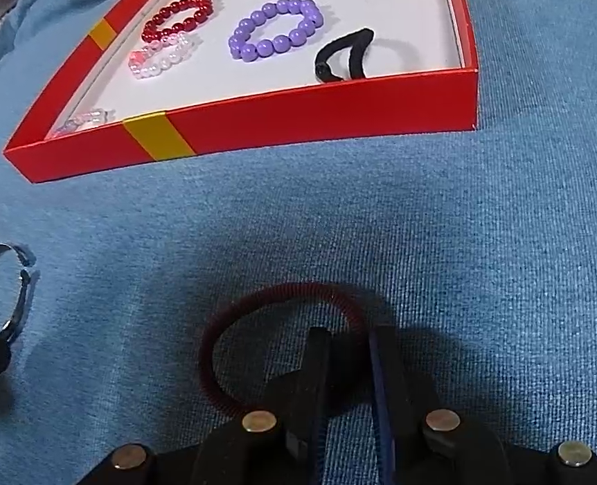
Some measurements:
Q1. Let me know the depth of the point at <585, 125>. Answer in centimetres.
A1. Around 14.0 cm.

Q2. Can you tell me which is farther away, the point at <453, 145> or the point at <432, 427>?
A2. The point at <453, 145>.

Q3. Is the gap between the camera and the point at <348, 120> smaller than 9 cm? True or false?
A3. False.

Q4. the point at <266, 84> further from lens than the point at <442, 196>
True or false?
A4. True.

